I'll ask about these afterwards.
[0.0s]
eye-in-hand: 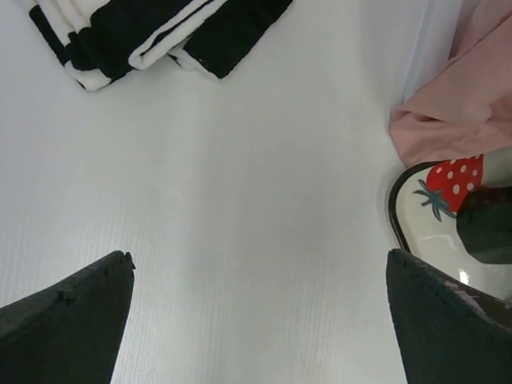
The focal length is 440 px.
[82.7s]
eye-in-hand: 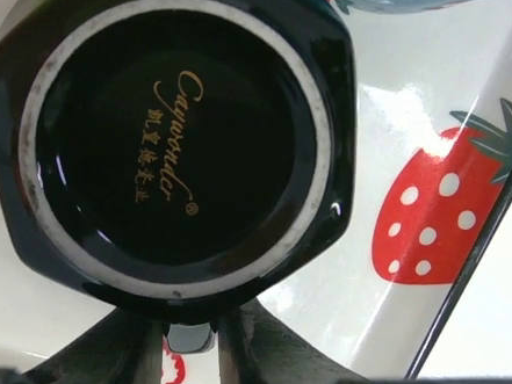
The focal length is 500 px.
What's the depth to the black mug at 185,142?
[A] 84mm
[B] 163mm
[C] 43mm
[A] 84mm
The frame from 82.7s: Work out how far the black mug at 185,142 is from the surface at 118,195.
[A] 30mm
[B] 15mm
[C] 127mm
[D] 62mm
[B] 15mm
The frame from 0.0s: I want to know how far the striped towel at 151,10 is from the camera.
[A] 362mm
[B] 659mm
[A] 362mm
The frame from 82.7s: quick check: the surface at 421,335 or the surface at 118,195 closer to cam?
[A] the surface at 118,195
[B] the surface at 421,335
[A] the surface at 118,195
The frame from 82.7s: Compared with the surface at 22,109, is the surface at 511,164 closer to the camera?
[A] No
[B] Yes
[A] No
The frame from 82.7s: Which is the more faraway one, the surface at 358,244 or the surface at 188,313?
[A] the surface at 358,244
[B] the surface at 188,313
[A] the surface at 358,244
